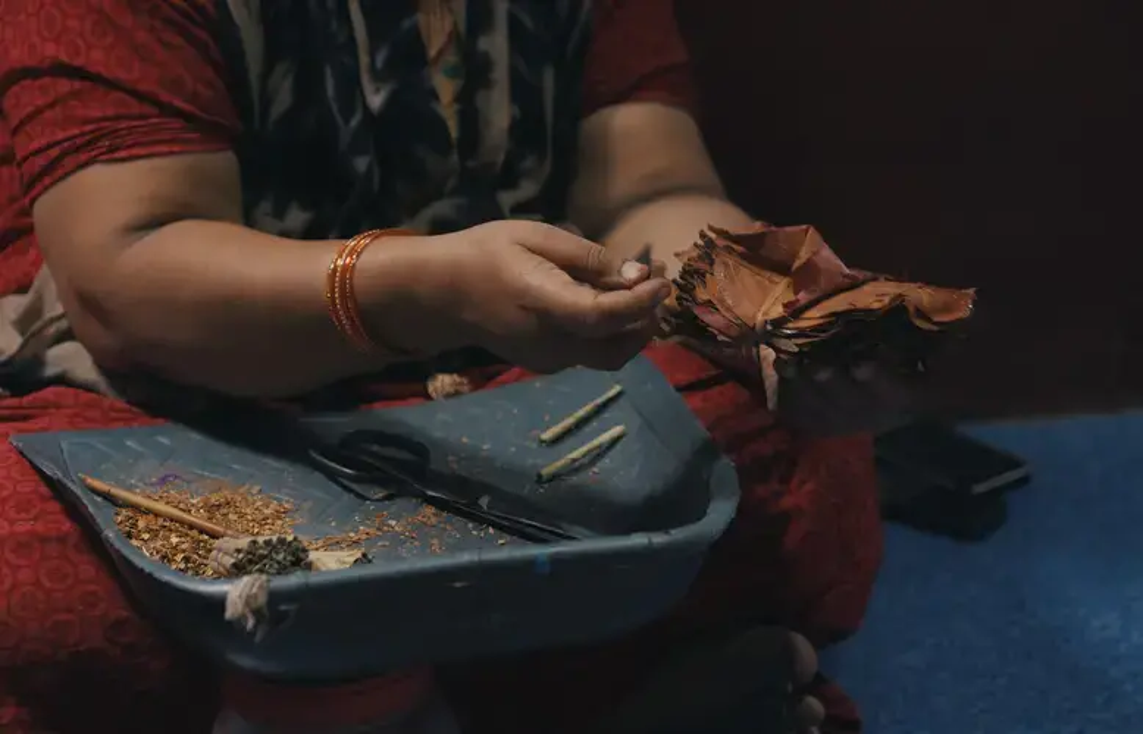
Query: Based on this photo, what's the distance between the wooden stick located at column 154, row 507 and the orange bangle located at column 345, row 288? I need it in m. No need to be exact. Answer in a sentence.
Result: In the real scene, the wooden stick located at column 154, row 507 and the orange bangle located at column 345, row 288 are separated by 0.17 m, point to point.
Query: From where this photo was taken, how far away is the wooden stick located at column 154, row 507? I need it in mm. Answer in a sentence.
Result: Relative to the camera, the wooden stick located at column 154, row 507 sits at a depth of 1174 mm.
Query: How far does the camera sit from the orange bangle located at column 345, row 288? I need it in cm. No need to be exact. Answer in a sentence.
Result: The orange bangle located at column 345, row 288 lies at roughly 120 cm from the camera.
